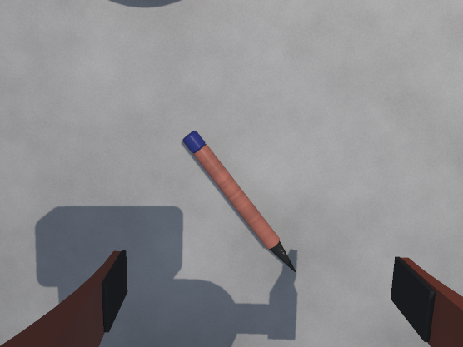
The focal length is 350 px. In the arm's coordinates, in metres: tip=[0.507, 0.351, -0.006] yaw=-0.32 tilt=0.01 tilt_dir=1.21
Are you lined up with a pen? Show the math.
Pen: at (236, 195)
Spot straight below the gripper: (244, 200)
Error right in the picture ≈ -0.004 m
Error up in the picture ≈ 0.003 m
Picture right, in the arm's axes = (cos(yaw), sin(yaw)) = (cos(-0.32), sin(-0.32)) = (0.949, -0.315)
Picture up, in the arm's axes = (-sin(yaw), cos(yaw)) = (0.315, 0.949)
Move = error right * picture right + error up * picture up = -0.004 * (0.949, -0.315) + 0.003 * (0.315, 0.949) = (-0.003, 0.004) m
Target = tip + move = (0.507, 0.351) + (-0.003, 0.004) = (0.504, 0.355) m
Distance to move = sqrt((-0.003)^2 + 0.004^2) = 0.005 m
Lined up (within 0.02 m)? 0.005 < 0.02, so yes
